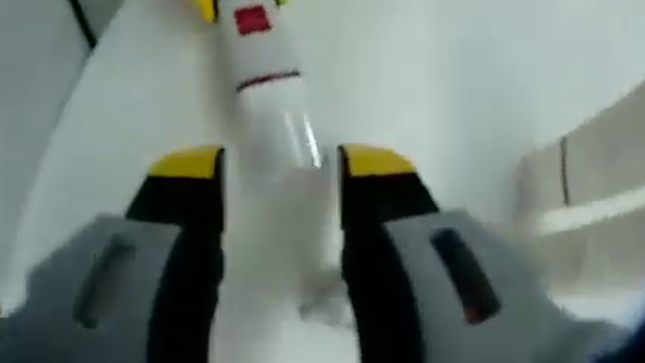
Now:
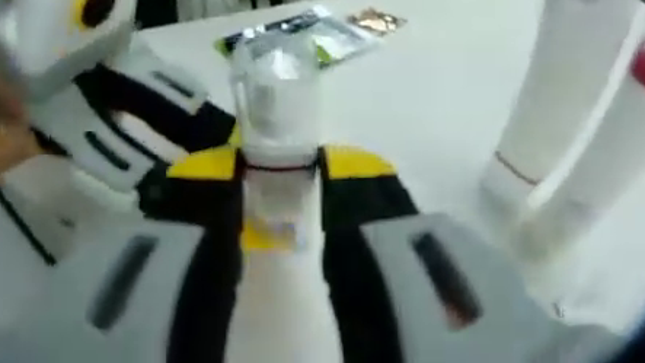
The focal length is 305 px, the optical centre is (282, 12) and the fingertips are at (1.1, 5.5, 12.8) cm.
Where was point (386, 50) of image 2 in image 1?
out of view
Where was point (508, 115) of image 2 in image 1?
[599, 110]
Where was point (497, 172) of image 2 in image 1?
[549, 162]
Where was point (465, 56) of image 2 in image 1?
[584, 24]
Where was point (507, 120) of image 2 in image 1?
[595, 113]
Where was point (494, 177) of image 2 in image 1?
[544, 162]
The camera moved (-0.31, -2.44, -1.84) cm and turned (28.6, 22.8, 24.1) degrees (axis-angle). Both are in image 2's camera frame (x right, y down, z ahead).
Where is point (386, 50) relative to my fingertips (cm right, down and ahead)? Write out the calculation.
Same point in image 1: out of view, so can't triangulate
Depth by eye ~ 32.3 cm
Right of the camera ~ 11.5 cm
Down from the camera ~ 4.2 cm
Offset = (right, down, depth) - fingertips = (11.5, 4.2, 32.3) - (1.1, 5.5, 12.8) = (10.4, -1.3, 19.5) cm
If I closed now, would that point be between the fingertips? no
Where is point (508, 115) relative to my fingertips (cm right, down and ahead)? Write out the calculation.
Same point in image 1: (599, 110)
Lens distortion: too large to triangulate
Depth by eye ~ 20.1 cm
Right of the camera ~ 19.7 cm
Down from the camera ~ 9.0 cm
Offset = (right, down, depth) - fingertips = (19.7, 9.0, 20.1) - (1.1, 5.5, 12.8) = (18.6, 3.5, 7.3) cm
If I closed now, would that point be between the fingertips? no
